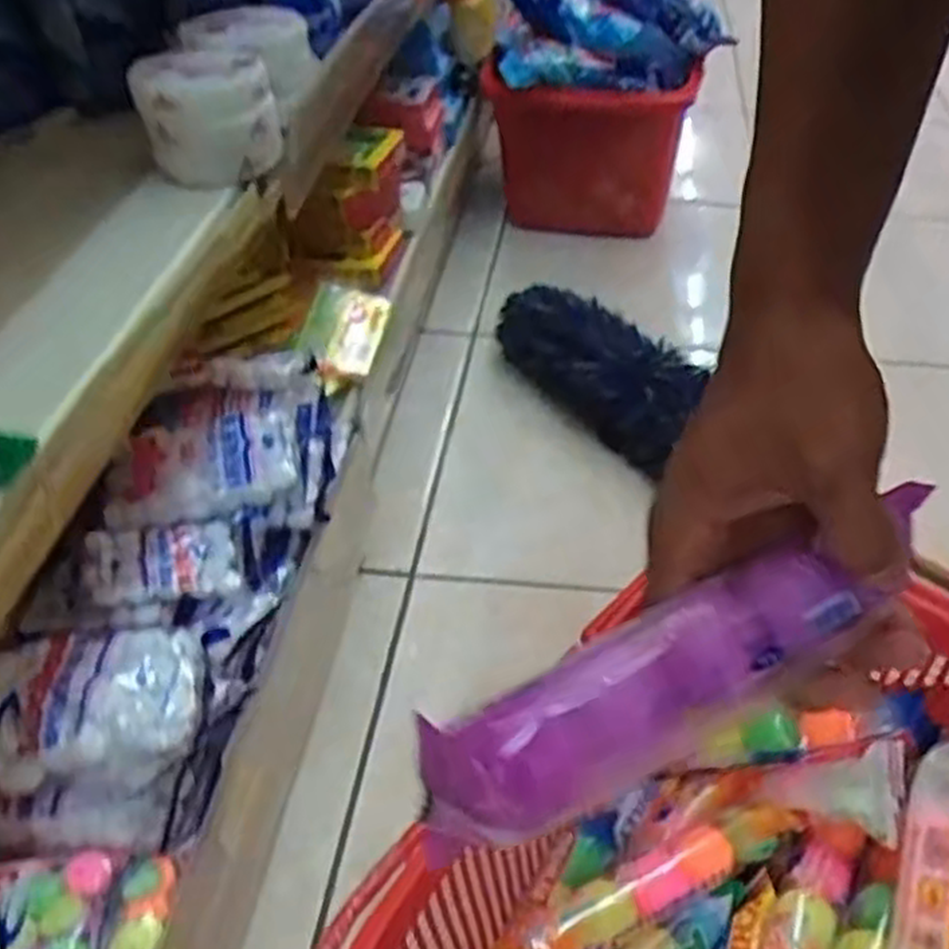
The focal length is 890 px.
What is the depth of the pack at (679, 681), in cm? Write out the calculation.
Edge pixels: (422, 817), (885, 595)
Real size ≈ 16.5 cm
Size in pixels = √((885 - 422)² + (817 - 595)²) = 513 px
Depth = focal length · real size / size in pixels = 890 · 16.5 / 513 = 28.6 cm
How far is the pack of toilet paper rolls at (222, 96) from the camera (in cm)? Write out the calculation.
Edge pixels: (127, 72), (317, 72)
Real size ≈ 12.8 cm
Size in pixels = 317 - 127 = 190 px
Depth = focal length · real size / size in pixels = 890 · 12.8 / 190 = 60.0 cm
